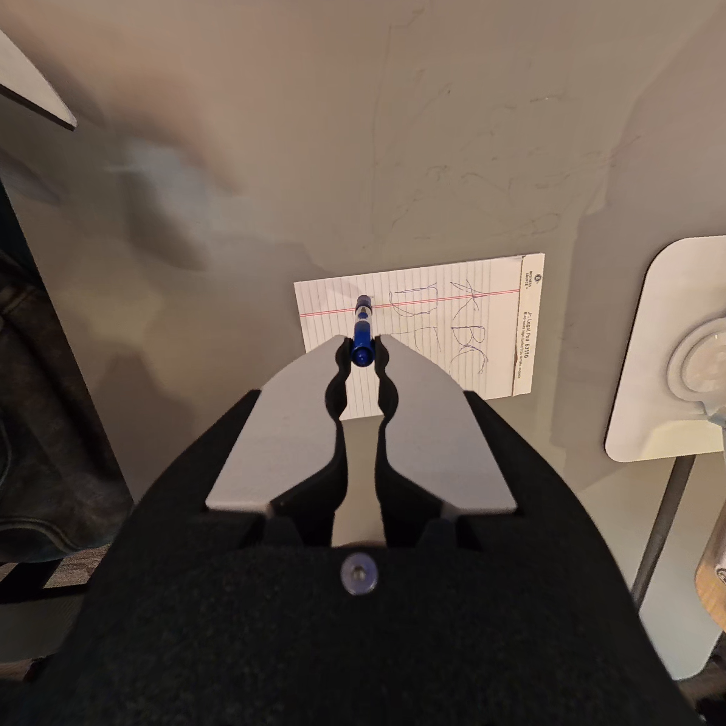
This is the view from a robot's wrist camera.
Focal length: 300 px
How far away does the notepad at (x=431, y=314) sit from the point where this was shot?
~26cm
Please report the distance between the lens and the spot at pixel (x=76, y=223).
~22cm
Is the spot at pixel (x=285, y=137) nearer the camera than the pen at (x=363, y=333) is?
Nope
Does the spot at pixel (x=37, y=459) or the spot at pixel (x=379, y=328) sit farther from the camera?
The spot at pixel (x=37, y=459)
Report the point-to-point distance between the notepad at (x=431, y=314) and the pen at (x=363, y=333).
~15cm
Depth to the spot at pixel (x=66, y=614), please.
~36cm
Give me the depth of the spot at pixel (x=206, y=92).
~20cm
